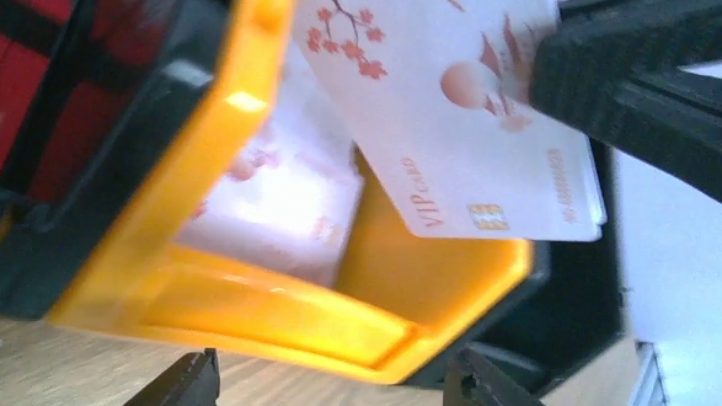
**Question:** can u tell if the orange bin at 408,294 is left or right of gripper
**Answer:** Right

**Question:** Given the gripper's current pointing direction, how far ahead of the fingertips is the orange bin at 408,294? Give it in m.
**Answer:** 0.068 m

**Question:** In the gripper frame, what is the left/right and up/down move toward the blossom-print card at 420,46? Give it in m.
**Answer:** 0.019 m to the right, then 0.059 m up

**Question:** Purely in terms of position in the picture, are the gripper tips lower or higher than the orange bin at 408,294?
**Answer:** Lower

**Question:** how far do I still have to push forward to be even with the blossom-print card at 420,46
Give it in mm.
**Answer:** 37 mm

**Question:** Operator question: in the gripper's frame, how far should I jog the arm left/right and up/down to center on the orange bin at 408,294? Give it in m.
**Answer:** 0.028 m to the right, then 0.028 m down

